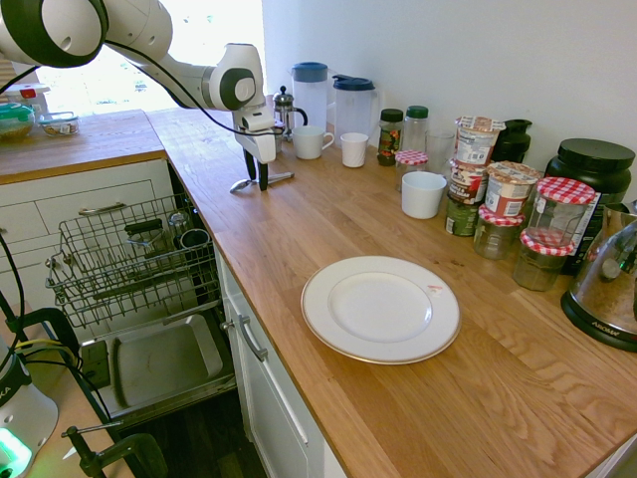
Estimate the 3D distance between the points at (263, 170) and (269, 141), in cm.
9.4
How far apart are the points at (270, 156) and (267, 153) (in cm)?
1.1
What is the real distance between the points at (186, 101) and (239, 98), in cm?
12.3
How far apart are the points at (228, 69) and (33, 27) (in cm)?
41.2
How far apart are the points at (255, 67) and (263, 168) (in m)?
0.234
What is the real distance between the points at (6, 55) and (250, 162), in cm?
61.2
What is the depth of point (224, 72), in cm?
77.3
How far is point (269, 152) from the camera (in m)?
0.901
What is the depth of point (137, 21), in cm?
55.4
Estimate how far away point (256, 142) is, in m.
0.881
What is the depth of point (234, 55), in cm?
80.8
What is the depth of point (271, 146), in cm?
89.8
